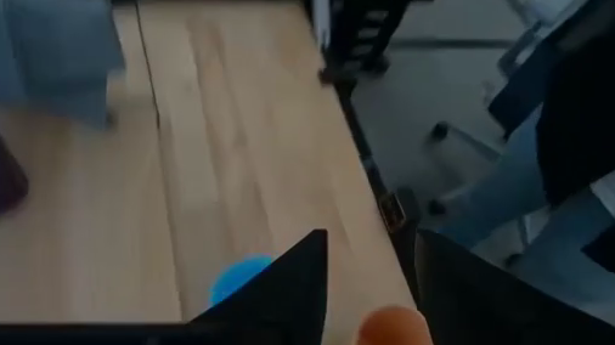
how much up/down does the arm need to go, in the gripper's frame, to face the grey cloth at (35, 45) straight on

Up: 0.052 m.

Which way should the end effector shift to line up with the grey cloth at (35, 45), left or right?

Left.

Compute the distance along the gripper's forward axis from the finger tips to the grey cloth at (35, 45).

Approximately 0.260 m.

